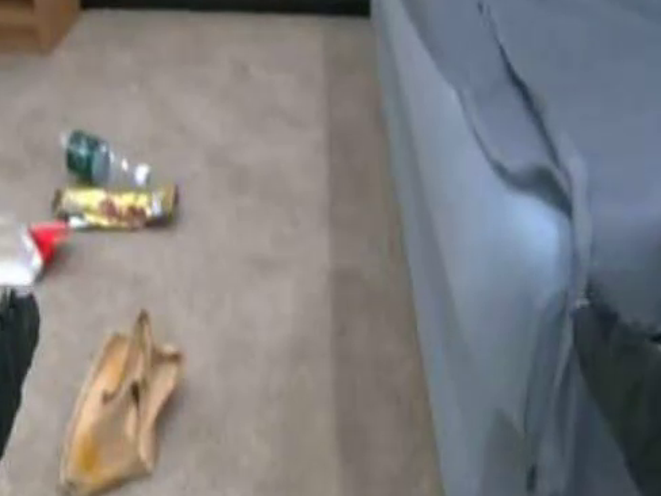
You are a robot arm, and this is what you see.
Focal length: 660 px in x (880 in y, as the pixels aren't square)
From the viewpoint of this photo, pixel column 241, row 363 is 84.1 cm away.
The distance from pixel column 241, row 363 to pixel column 171, row 462 is 16.0 cm.
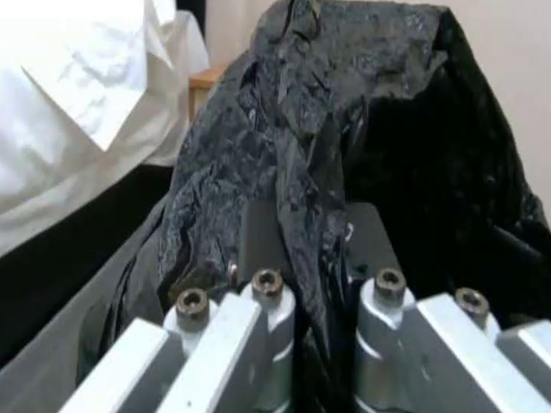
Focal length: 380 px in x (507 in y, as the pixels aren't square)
From the viewpoint of this photo, pixel column 43, row 28 is 44.1 cm away.
The distance from pixel column 495, row 180 to pixel column 253, row 109 is 10.8 cm.
